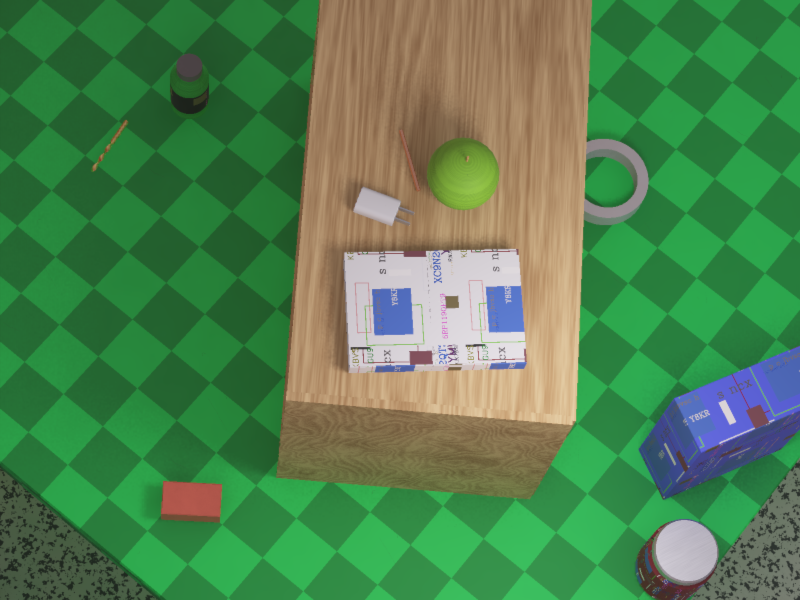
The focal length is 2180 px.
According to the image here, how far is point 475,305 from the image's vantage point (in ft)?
7.27

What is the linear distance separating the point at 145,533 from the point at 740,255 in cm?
77.9

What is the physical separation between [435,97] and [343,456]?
0.40 metres

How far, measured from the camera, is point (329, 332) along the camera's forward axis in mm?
2214

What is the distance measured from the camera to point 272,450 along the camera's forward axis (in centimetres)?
248.1

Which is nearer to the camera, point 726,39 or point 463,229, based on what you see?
point 463,229

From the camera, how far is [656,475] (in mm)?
2489

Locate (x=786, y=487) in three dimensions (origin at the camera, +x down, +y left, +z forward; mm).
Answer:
(273, -562, 3176)

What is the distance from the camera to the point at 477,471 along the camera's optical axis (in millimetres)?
2391

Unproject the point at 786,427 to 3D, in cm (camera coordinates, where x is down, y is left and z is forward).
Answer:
(14.0, -42.5, 240.0)

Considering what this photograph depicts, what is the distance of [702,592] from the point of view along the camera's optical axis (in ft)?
10.21

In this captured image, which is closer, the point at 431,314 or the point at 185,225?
the point at 431,314

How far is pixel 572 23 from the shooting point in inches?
92.71

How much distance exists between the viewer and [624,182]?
2.63m

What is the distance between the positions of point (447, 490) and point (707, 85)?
0.61m

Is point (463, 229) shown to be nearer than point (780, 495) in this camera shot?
Yes

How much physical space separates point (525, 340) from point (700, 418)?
0.23 metres
